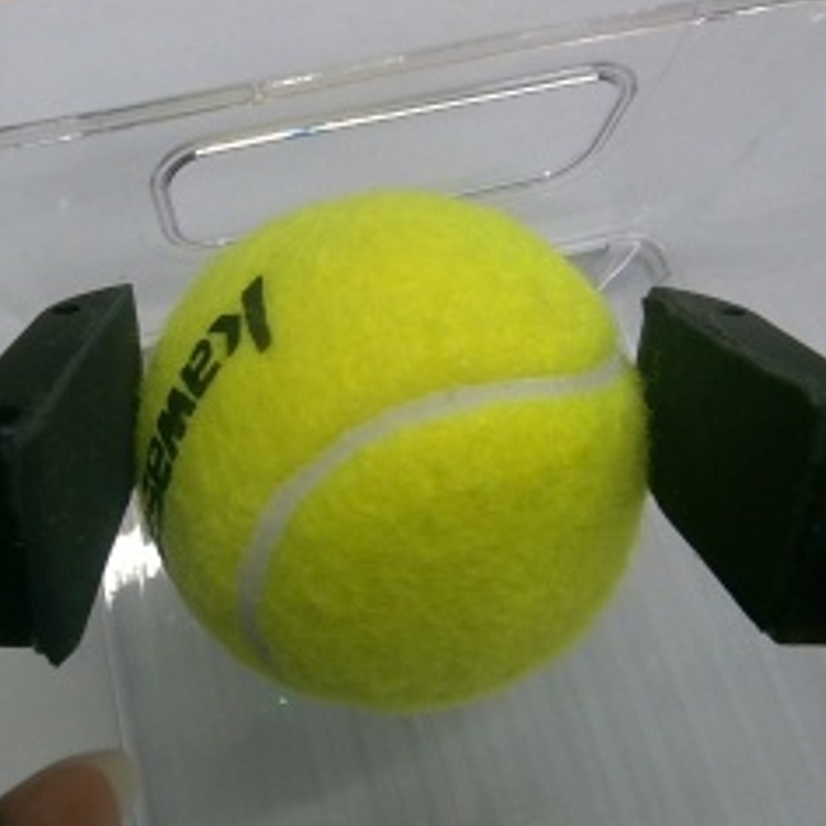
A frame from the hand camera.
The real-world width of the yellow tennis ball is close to 0.055 m.
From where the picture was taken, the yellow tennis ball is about 0.066 m away.
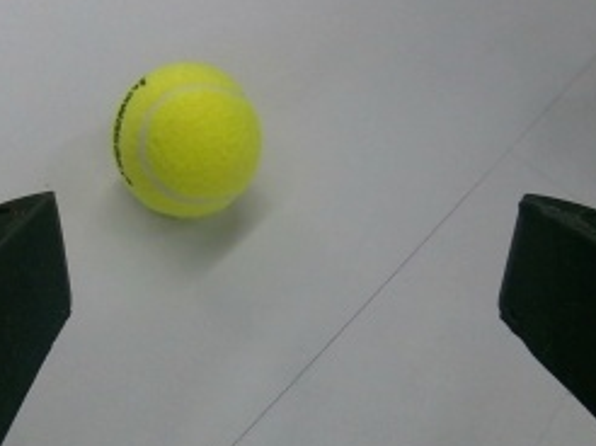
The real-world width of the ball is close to 0.062 m.
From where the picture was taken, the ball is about 0.207 m away.
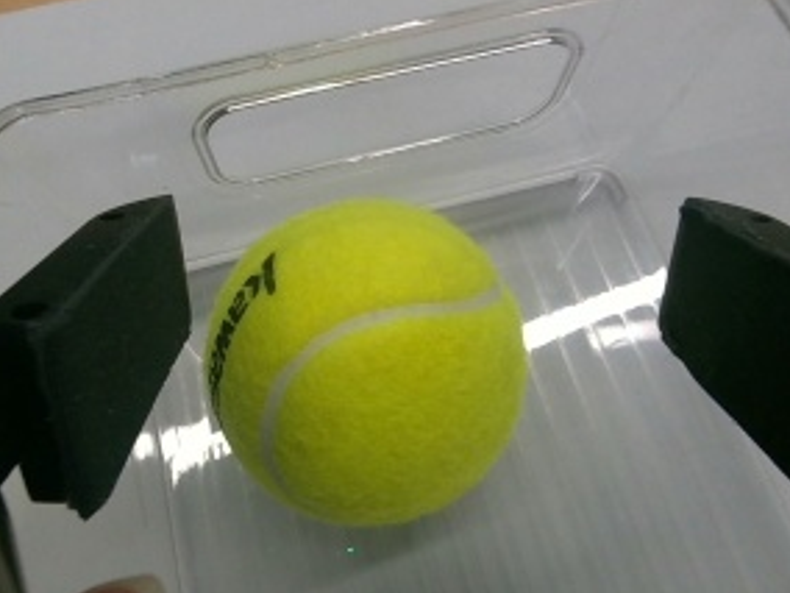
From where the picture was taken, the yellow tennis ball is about 0.103 m away.
